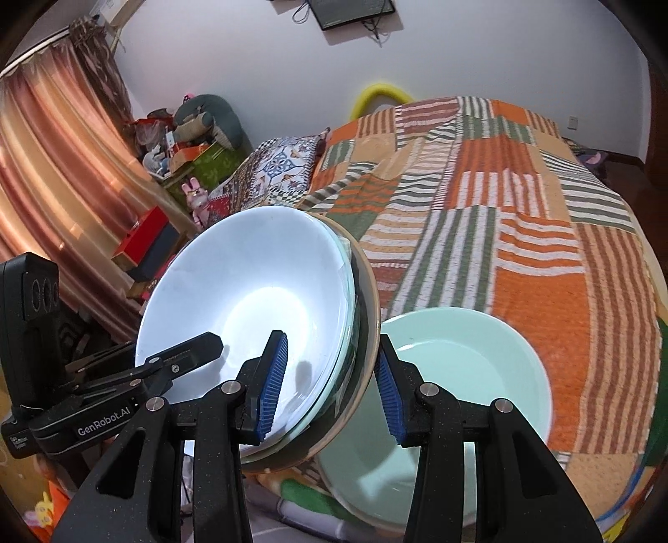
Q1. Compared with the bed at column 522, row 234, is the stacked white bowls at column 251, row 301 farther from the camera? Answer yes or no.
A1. no

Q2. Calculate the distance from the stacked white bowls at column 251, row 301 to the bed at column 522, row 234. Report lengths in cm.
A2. ~30.6 centimeters

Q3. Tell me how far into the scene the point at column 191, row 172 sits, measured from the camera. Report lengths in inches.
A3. I'd say 50.3 inches.

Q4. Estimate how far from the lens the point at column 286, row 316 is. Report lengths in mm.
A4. It's 154 millimeters away.

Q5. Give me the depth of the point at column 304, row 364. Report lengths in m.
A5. 0.134 meters or so.

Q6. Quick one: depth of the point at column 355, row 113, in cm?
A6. 125.8 centimeters or so.

